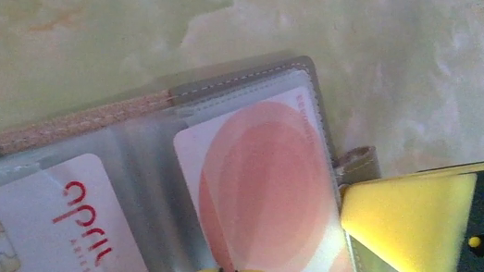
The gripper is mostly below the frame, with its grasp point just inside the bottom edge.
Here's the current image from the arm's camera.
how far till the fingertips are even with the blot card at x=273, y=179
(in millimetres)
21 mm
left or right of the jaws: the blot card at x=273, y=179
Right
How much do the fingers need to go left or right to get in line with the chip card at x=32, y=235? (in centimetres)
Left: 3.9 cm
